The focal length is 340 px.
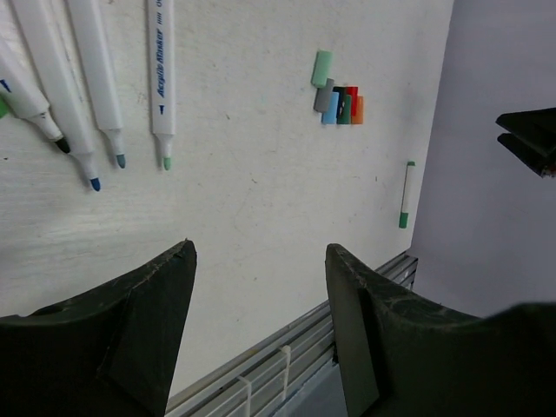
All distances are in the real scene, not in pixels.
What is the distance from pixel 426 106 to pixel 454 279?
1.257 ft

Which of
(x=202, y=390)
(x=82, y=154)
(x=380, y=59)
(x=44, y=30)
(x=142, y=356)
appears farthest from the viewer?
(x=380, y=59)

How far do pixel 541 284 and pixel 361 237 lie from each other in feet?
1.446

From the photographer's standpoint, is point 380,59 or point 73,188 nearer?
point 73,188

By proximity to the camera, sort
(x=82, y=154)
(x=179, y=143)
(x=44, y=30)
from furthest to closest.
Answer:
(x=179, y=143) → (x=82, y=154) → (x=44, y=30)

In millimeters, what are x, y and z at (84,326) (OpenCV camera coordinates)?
(-35, 22, 64)

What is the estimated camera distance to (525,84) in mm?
630

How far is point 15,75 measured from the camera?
0.128 meters

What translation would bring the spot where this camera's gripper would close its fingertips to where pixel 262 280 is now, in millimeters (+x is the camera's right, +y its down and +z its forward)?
(-3, 45, 159)

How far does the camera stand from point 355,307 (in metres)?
0.093

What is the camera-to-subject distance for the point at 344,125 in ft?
1.238

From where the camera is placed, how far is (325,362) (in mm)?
475

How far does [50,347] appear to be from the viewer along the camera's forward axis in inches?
2.12

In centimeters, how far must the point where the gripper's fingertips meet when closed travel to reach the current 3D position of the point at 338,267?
4.3

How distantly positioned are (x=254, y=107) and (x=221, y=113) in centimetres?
3.5

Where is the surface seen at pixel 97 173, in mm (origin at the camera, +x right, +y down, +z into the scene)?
(-84, -19, 165)

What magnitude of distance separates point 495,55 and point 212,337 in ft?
2.400

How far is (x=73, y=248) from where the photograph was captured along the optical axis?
0.169m

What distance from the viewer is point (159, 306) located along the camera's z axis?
104 millimetres

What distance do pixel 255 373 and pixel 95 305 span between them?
0.298 m

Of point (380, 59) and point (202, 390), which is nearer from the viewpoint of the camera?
point (202, 390)

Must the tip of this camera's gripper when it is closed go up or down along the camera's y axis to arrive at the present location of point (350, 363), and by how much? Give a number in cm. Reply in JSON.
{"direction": "down", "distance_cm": 2.8}

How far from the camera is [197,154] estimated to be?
0.724 feet

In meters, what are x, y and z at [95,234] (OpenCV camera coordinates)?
(-0.092, 0.012, 0.176)

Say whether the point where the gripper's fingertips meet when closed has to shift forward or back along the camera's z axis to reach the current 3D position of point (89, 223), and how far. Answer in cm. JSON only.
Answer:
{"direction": "forward", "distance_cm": 2.3}

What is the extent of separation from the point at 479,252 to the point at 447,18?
46.4cm
